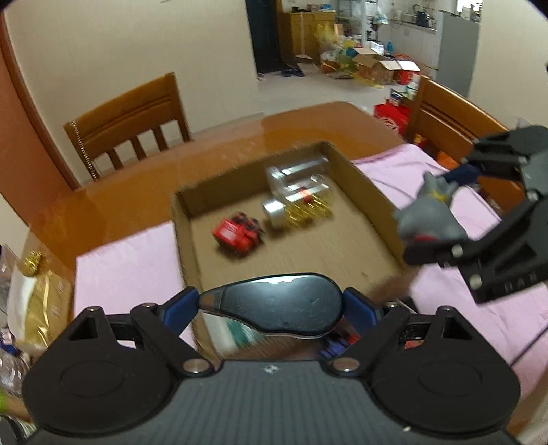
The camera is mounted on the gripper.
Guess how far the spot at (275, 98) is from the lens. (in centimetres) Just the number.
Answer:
244.6
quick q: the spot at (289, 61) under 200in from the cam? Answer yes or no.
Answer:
yes
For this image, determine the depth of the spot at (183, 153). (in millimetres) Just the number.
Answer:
537
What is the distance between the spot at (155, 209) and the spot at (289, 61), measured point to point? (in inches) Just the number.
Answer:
149.1
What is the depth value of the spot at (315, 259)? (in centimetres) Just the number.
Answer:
31.7
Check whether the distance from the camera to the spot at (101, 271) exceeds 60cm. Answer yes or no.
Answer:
no
